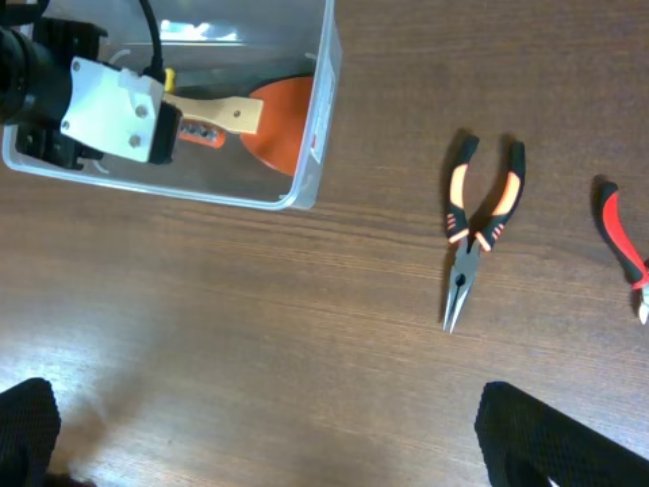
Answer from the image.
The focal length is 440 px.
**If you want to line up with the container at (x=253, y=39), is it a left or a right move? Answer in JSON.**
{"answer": "left"}

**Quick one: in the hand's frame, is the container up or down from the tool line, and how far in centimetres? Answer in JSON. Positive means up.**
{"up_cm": 7.4}

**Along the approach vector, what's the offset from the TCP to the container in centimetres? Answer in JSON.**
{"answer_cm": 43.3}

